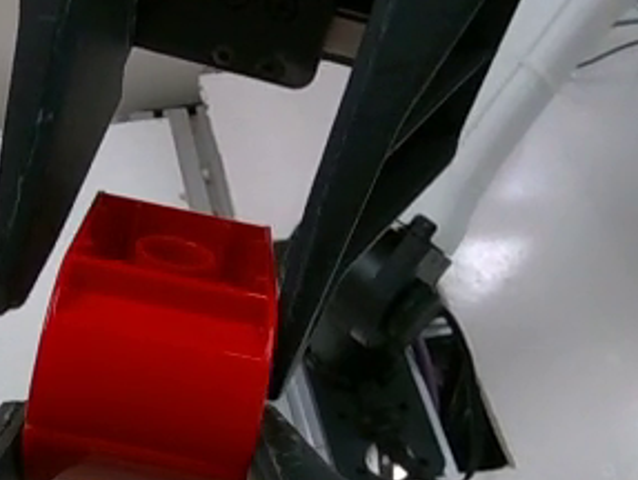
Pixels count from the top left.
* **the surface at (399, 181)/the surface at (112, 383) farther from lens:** surface at (399, 181)
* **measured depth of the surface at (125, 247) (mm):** 138
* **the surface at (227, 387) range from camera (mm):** 117
